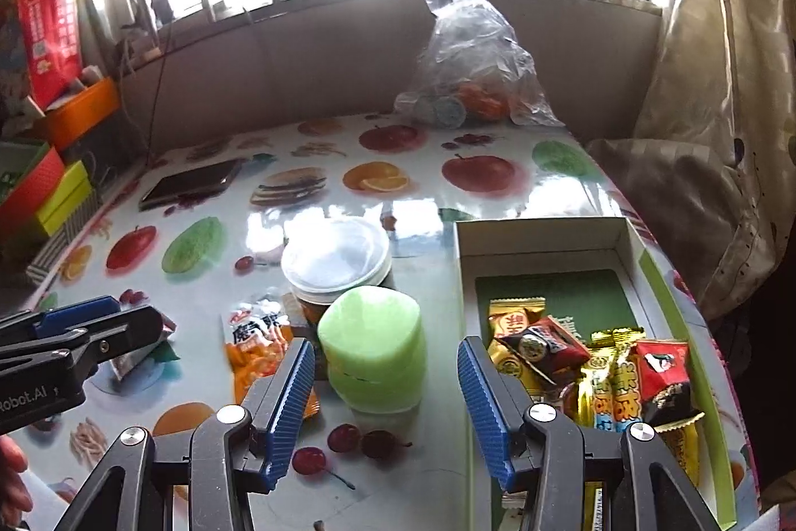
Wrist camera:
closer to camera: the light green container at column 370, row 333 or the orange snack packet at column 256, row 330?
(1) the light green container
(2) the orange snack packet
(1) the light green container
